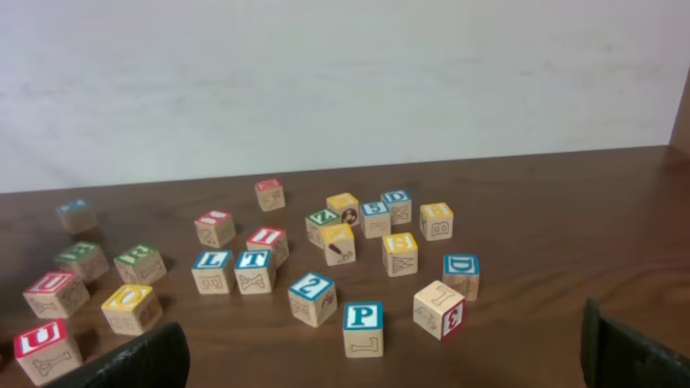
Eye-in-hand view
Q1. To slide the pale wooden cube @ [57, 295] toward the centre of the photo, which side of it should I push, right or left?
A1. left

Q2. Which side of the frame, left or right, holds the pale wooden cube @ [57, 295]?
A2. left

